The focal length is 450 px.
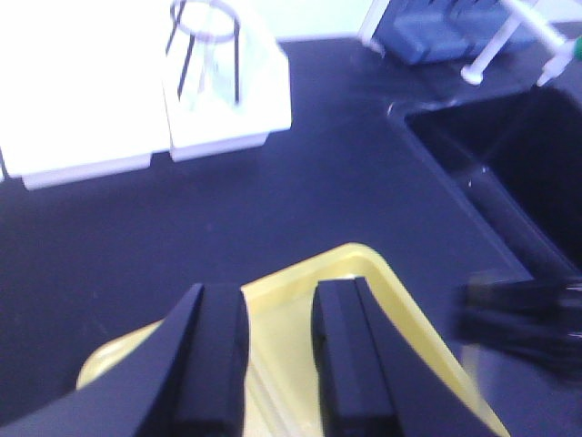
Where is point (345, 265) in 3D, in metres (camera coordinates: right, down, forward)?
(0.071, 0.073, 0.507)

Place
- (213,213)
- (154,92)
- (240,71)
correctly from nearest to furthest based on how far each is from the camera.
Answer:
(154,92), (213,213), (240,71)

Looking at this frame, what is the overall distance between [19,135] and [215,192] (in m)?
0.211

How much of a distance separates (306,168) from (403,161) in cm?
16.6

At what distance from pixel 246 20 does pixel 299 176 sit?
0.213 meters

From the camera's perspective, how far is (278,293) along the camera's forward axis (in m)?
0.461

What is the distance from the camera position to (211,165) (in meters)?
0.565

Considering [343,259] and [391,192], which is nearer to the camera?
[343,259]

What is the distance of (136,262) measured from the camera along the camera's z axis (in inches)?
18.06

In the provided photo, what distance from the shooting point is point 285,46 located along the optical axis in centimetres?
77.1

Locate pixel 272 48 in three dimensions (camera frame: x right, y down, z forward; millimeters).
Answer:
(-13, -188, 554)

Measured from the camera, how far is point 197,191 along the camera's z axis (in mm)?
535

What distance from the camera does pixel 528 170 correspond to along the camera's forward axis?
3.515 ft

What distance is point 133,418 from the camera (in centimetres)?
6.4

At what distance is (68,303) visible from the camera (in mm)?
416

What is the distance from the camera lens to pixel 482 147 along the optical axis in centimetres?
105.6

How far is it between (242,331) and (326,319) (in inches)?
0.79

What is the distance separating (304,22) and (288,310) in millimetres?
524

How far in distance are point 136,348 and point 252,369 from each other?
36.7 cm

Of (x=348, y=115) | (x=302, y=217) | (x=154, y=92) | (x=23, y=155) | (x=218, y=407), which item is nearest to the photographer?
(x=218, y=407)

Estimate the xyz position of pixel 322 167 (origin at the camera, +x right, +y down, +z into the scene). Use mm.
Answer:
(56, -47, 624)

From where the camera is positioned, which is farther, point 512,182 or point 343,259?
point 512,182
